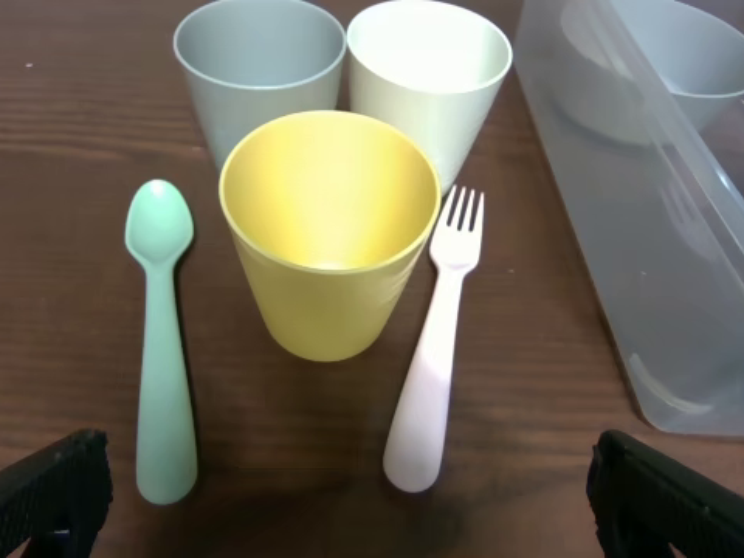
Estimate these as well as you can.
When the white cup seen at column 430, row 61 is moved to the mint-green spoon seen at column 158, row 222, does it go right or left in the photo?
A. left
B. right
A. left
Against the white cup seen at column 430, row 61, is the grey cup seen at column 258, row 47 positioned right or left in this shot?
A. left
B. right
A. left
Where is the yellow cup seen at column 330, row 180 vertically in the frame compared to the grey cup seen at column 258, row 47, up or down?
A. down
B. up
A. down
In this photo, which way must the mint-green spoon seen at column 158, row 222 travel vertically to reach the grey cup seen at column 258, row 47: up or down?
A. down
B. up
B. up
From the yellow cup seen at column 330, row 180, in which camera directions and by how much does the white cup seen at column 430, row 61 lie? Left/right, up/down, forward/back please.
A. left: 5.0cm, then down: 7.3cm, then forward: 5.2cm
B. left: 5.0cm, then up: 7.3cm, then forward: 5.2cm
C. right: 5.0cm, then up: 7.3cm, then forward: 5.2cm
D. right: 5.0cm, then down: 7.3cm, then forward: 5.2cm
C. right: 5.0cm, then up: 7.3cm, then forward: 5.2cm
